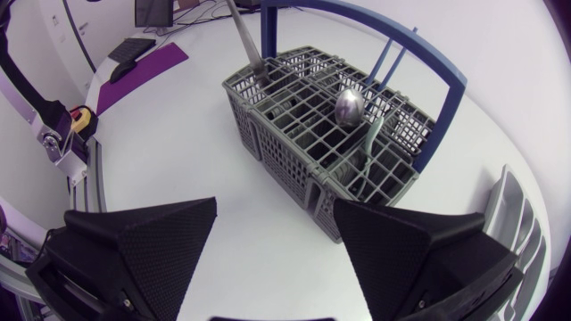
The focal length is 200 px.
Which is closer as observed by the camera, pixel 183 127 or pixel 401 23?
pixel 183 127

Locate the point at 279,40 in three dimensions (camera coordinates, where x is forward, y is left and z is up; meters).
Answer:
(0.551, -0.007, 0.332)

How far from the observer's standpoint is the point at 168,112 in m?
0.39

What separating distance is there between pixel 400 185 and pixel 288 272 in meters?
0.16

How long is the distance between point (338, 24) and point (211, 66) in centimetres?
50.5

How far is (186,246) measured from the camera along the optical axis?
68mm

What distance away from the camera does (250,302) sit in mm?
186

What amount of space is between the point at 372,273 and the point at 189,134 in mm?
352

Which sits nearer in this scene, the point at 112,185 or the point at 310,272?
the point at 310,272

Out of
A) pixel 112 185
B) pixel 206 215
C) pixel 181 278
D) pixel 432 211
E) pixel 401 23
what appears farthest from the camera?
pixel 401 23

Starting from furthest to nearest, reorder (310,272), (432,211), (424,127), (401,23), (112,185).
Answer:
(401,23) → (112,185) → (432,211) → (310,272) → (424,127)

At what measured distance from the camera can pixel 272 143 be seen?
207mm

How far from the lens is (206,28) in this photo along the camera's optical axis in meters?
0.70

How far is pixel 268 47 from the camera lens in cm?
23.0

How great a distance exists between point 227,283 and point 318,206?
0.14m

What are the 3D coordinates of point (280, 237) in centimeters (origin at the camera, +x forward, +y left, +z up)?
(23.4, -0.4, -10.8)

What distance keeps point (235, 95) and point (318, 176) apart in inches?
4.93

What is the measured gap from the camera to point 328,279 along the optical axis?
19.8 cm

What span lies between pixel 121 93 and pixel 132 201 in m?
0.41

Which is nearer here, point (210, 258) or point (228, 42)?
point (210, 258)

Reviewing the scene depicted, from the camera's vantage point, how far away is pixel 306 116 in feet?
0.61

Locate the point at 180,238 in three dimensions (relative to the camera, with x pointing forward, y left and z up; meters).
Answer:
(0.064, 0.036, -0.033)

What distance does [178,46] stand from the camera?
61.0 centimetres
